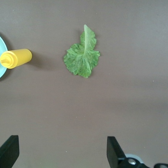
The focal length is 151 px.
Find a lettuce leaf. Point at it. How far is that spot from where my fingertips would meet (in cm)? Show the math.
Where the fingertips would meet: pixel (64, 140), depth ≈ 16.4 cm
Lettuce leaf: pixel (83, 55), depth ≈ 51.6 cm
Forward = object depth - fingertip depth = 51.6 - 16.4 = 35.2 cm
Right of the fingertips ≈ 4.1 cm
Down from the fingertips ≈ -16.2 cm
Distance = √(forward² + right² + down²) = √(35.2² + 4.1² + (-16.2)²) = 39.0 cm
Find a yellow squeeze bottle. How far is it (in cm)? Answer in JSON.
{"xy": [16, 58], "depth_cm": 41.4}
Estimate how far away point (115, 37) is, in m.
0.510
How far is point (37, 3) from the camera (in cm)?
49.2
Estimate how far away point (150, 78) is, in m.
0.541
